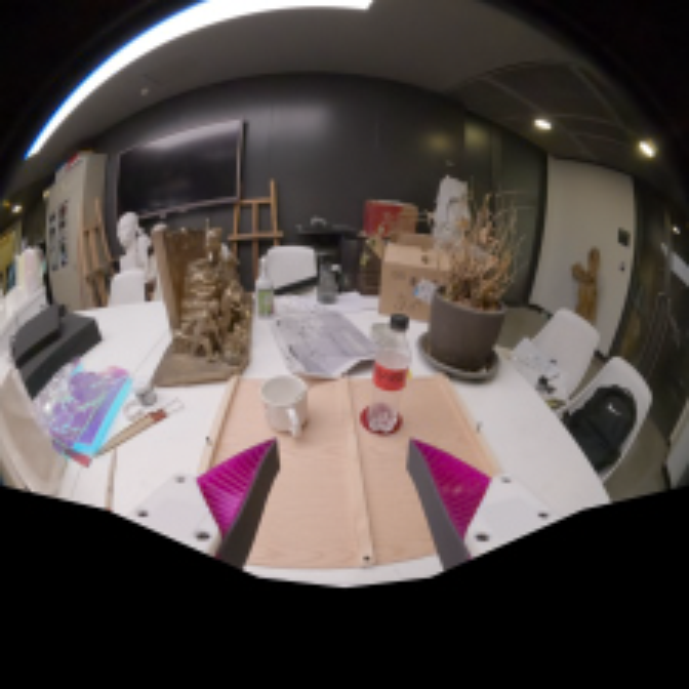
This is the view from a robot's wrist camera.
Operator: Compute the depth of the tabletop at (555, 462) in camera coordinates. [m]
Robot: about 0.414m
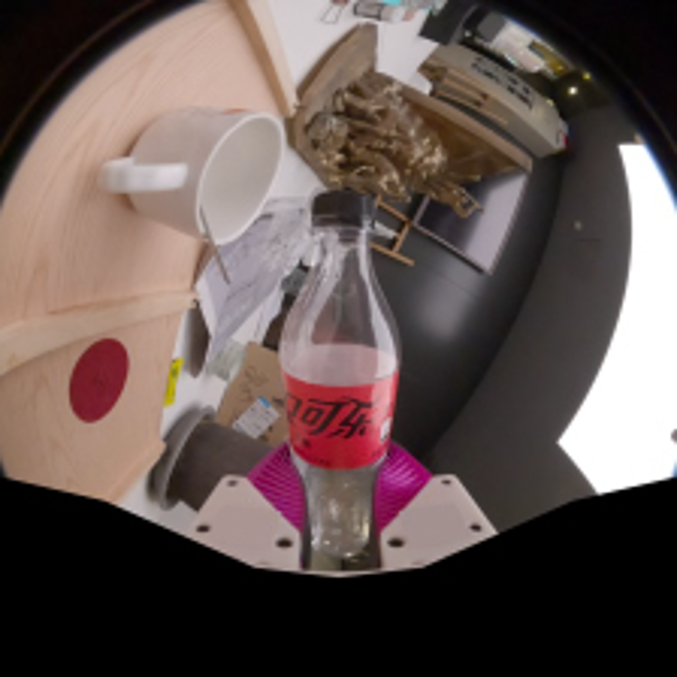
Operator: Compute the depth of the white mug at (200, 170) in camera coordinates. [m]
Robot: about 0.090m
